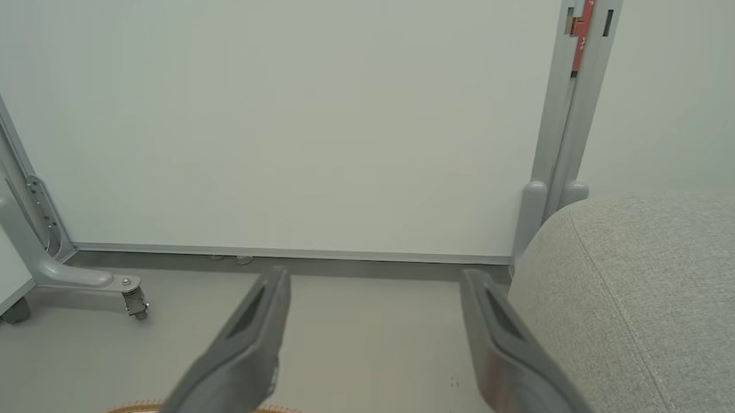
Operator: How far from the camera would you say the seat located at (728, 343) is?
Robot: That's 269 millimetres.
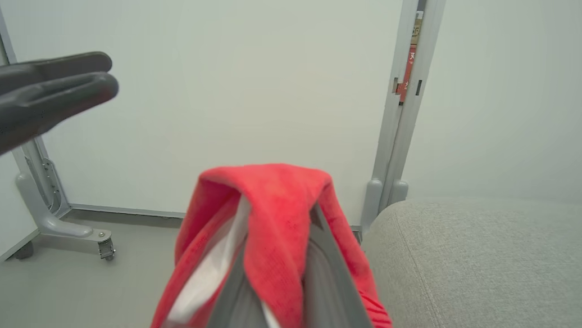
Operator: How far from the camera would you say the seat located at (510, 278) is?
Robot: That's 304 millimetres.
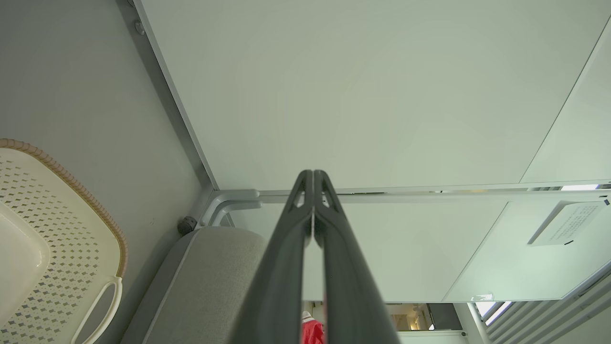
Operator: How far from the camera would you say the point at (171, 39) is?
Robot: That's 586 millimetres.
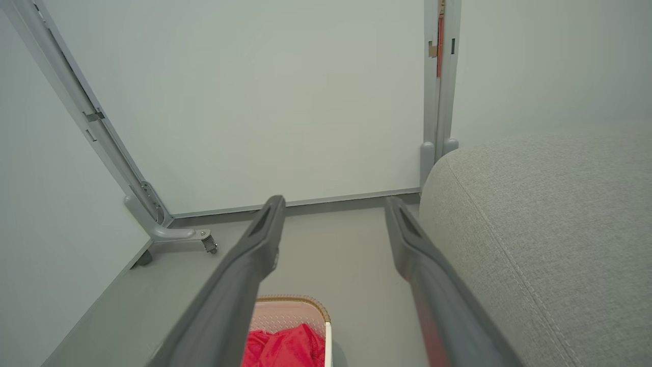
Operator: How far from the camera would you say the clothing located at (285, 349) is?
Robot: That's 441 millimetres.
